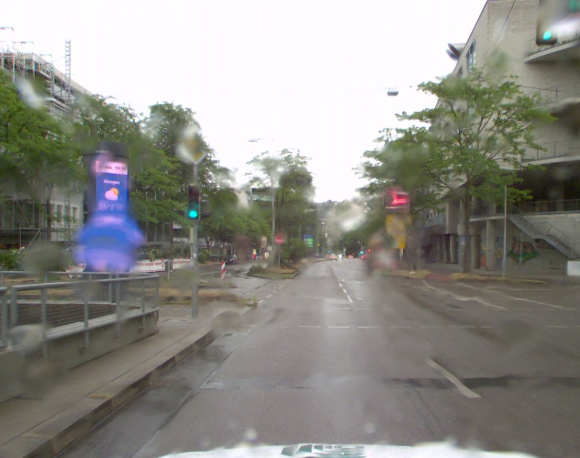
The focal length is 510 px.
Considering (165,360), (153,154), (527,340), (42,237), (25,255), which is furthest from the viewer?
(153,154)

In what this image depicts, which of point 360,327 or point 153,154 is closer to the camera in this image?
point 360,327

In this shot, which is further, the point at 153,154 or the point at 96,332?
the point at 153,154

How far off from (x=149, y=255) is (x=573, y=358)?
2011 inches

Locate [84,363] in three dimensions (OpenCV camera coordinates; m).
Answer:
(-2.69, 1.77, 6.77)

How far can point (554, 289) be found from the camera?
23878 millimetres

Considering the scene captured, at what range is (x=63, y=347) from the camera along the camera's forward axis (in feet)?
20.8

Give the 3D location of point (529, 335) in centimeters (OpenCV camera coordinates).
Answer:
(473, 207, 961)

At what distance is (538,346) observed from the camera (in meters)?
8.48

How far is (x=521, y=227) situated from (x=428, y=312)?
30474 mm

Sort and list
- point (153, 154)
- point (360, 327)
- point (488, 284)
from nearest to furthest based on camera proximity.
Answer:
point (360, 327), point (488, 284), point (153, 154)

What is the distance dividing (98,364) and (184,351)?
140 centimetres

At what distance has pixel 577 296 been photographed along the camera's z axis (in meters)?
19.7

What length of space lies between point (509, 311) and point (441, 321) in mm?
3217

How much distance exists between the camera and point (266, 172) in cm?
4971

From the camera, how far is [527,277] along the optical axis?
3237 cm

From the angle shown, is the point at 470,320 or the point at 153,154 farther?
the point at 153,154

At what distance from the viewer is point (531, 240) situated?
4099 cm

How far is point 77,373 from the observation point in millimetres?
6369

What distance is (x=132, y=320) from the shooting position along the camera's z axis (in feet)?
27.9

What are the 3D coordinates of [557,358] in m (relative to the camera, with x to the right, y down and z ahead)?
(4.09, 1.94, 7.43)

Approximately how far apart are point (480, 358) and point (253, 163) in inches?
1579

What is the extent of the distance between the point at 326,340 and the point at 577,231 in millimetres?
35504
